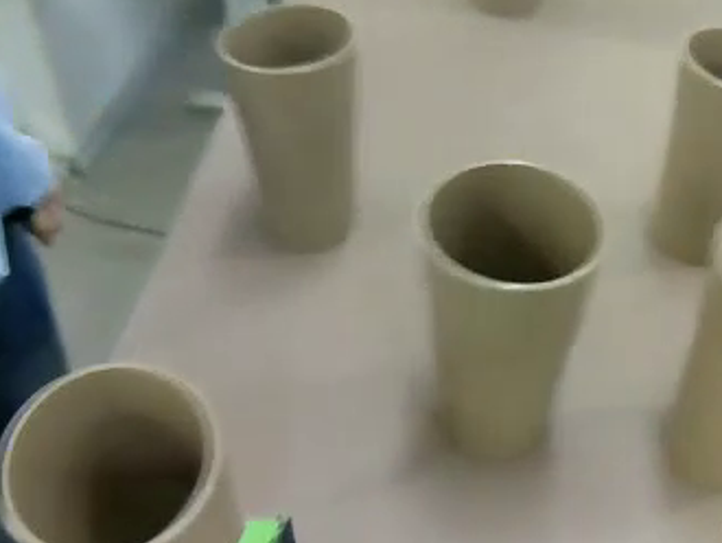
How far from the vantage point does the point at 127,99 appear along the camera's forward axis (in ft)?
7.701

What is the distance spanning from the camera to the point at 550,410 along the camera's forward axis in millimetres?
427

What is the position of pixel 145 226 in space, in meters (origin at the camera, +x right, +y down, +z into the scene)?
(-0.544, -0.113, 1.944)

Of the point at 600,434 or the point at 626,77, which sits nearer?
the point at 600,434

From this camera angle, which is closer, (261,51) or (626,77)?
(261,51)

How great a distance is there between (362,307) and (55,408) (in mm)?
267

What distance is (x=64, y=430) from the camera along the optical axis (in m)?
0.303

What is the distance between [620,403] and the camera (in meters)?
0.467

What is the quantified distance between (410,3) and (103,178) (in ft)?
4.834

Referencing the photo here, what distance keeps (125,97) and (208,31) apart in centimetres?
45.8

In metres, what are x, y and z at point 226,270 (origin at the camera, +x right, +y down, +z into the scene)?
(-0.097, -0.001, 0.564)

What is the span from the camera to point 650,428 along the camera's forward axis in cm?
45.2

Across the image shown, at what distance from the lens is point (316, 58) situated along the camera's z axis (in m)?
0.516

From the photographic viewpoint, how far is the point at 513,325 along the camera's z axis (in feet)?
1.114

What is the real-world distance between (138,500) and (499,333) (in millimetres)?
184

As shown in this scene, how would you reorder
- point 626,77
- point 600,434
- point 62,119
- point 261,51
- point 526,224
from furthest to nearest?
point 62,119 > point 626,77 > point 261,51 > point 600,434 > point 526,224

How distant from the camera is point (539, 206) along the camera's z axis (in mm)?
386

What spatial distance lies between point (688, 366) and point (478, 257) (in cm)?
12.6

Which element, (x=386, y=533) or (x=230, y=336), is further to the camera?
(x=230, y=336)

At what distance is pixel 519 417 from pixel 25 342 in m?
0.499

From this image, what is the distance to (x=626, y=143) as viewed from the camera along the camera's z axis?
64.9 centimetres

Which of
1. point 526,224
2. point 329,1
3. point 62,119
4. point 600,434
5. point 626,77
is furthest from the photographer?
point 62,119

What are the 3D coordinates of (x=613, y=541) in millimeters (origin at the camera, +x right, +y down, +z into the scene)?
(137, 149, 403)
